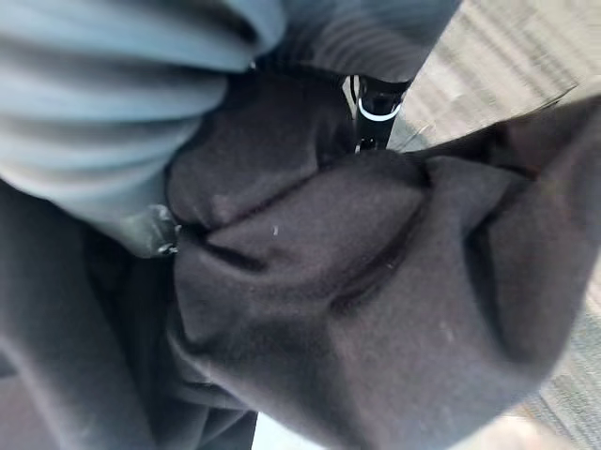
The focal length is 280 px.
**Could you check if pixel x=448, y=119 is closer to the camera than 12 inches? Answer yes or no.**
no

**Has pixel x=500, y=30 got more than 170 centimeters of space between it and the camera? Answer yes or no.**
no

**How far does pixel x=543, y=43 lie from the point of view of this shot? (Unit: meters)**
about 0.663 meters

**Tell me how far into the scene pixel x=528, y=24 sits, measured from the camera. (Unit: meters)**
about 0.669 meters

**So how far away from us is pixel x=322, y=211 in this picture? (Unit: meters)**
about 0.057 meters

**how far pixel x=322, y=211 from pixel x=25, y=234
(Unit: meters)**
about 0.065 meters

